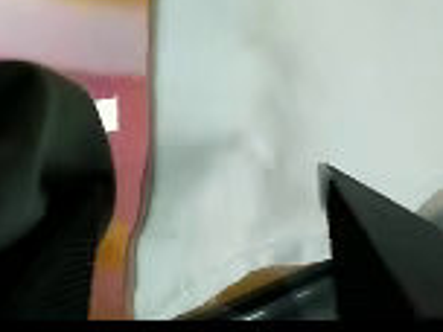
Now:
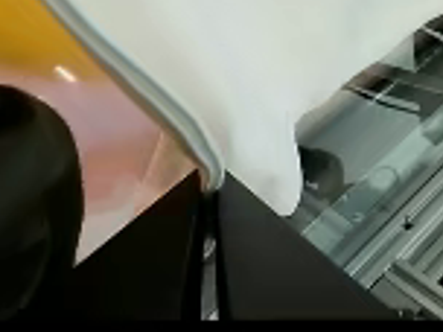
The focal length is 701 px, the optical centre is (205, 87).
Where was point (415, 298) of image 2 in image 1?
out of view
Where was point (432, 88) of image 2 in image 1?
out of view
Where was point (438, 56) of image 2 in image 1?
out of view
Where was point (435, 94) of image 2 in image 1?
out of view
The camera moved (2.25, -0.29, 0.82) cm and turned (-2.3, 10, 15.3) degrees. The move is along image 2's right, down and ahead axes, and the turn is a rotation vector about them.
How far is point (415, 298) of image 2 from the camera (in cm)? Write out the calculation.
Match in image 1: out of view, so can't triangulate
Depth ≈ 43.1 cm
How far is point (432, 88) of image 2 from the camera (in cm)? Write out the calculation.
Match in image 1: out of view, so can't triangulate
Depth ≈ 41.4 cm
